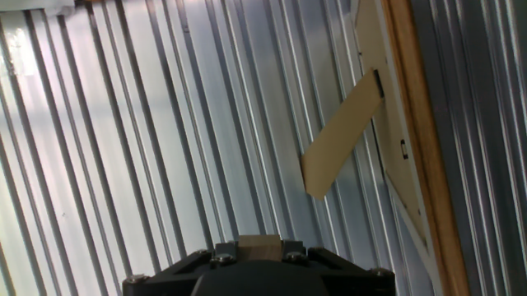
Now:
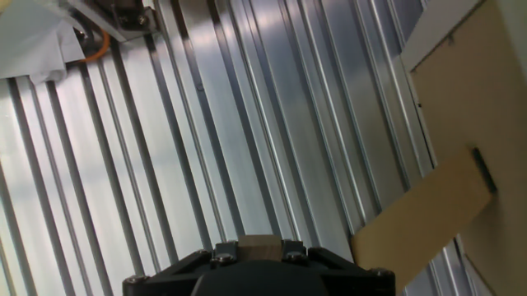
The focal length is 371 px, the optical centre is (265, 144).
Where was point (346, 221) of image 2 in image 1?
[299, 148]
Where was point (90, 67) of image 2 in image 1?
[94, 5]
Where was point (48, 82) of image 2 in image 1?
[59, 16]
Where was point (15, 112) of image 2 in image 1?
[30, 41]
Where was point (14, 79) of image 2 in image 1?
[29, 11]
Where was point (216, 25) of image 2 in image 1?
out of view
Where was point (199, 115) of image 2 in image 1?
[185, 55]
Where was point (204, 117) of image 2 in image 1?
[189, 57]
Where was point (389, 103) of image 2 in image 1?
[340, 56]
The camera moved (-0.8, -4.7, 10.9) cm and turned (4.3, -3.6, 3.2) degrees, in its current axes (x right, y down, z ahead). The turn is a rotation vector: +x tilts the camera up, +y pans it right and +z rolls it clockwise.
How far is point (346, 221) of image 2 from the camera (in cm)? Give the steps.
Same point in image 1: (299, 148)
Lens distortion: small
Corrected for the turn = (299, 148) rotated by (-4.3, 3.6, -3.2) degrees = (324, 173)
Shift in y = 173 − 221 = -48 px
Pixels from centre = 173 − 144 = 29 px
Depth = (focal length × move down − pixels from centre × move ahead) ÷ shift = (371 × (-4.7) − 29 × 10.9) ÷ (-48) = (-1743.7 − 316.1) ÷ (-48) = -2059.8 ÷ (-48) = 42.9 cm
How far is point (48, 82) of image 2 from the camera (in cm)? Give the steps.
Same point in image 1: (59, 16)
Lens distortion: small
Corrected for the turn = (59, 16) rotated by (-4.3, 3.6, -3.2) degrees = (87, 60)
Shift in x = 87 − 48 = 39 px
Pixels from centre = 87 − 265 = -178 px
Depth = (focal length × move right − pixels from centre × move ahead) ÷ shift = (371 × (-0.8) − (-178) × 10.9) ÷ 39 = (-296.8 − (-1940.2)) ÷ 39 = 1643.4 ÷ 39 = 42.1 cm
